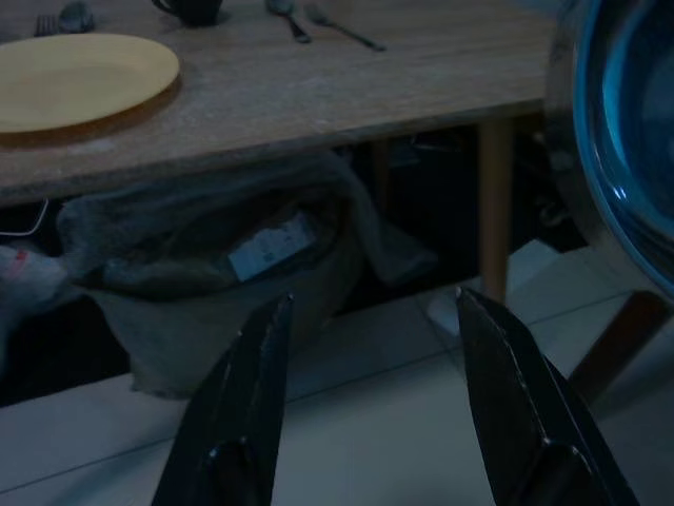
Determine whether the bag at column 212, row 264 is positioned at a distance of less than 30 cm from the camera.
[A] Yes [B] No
[B] No

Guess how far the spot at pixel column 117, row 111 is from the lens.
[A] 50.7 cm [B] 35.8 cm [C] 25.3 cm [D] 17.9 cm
[B] 35.8 cm

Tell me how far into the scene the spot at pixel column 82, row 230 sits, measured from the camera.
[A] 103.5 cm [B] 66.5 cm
[B] 66.5 cm

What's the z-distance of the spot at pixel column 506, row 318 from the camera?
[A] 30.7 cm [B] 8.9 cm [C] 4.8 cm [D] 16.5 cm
[B] 8.9 cm

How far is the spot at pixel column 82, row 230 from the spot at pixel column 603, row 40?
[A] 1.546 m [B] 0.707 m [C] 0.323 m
[B] 0.707 m

